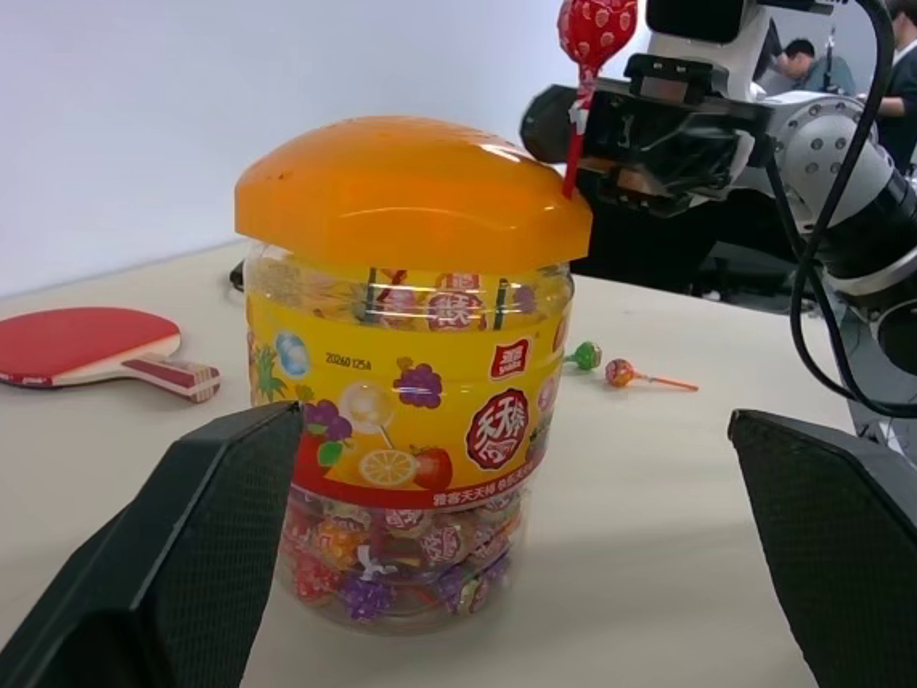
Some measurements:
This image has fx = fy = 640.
<question>What does the jar measure across?
a) 12.3 centimetres
b) 7.9 centimetres</question>
<answer>a)</answer>
<question>How far does the jar extend at its longest?
a) 21.3 centimetres
b) 43.2 centimetres
c) 14.9 centimetres
d) 30.3 centimetres</question>
<answer>a)</answer>
<question>Given the green lollipop and the jar, return the one farther from the camera.
a) the jar
b) the green lollipop</question>
<answer>b)</answer>
